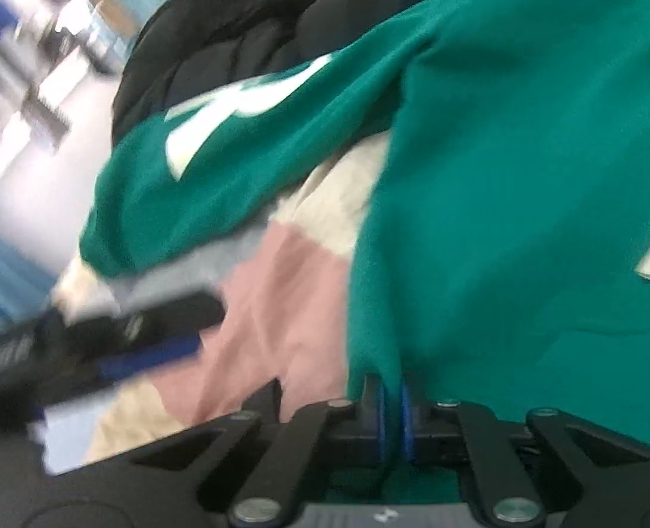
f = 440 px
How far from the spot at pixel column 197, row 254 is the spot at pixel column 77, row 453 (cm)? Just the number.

25.4

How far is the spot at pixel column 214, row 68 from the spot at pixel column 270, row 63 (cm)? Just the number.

6.9

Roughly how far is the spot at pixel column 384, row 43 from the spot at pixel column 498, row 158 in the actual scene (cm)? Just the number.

15.2

